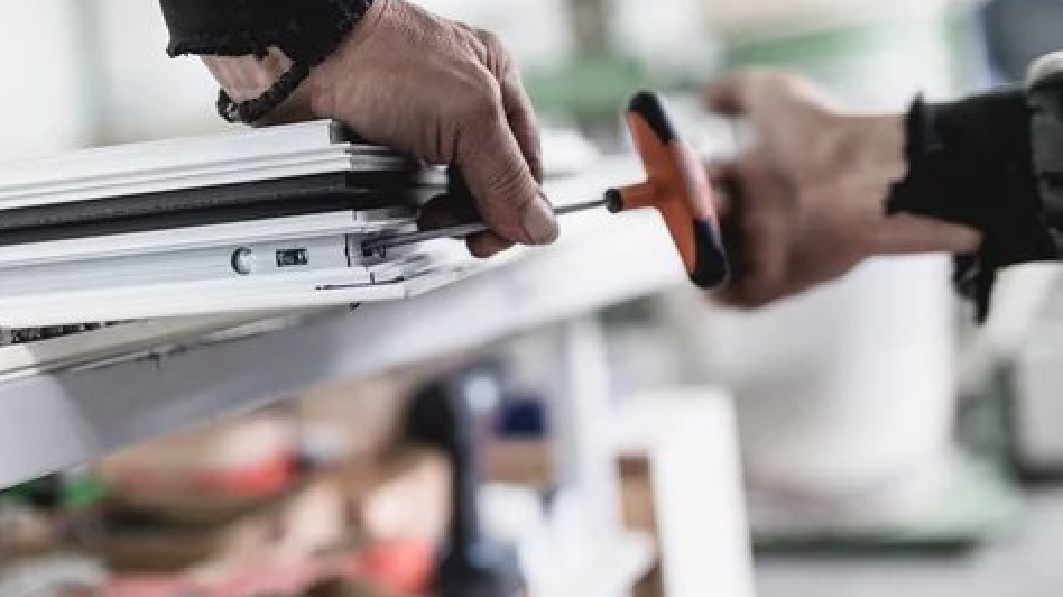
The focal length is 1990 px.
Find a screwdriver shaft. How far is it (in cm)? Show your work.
Pixel: (465, 230)
Edges: (364, 248), (604, 203)
Size in the image = sqrt((604 - 364)^2 + (248 - 203)^2) = 244 px
True size: about 10.5 cm
Depth = focal length * true size / size in the image = 1990 * 10.5 / 244 = 85.6 cm
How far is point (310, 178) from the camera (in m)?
0.781
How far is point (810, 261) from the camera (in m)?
1.279
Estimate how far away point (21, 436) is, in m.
0.783
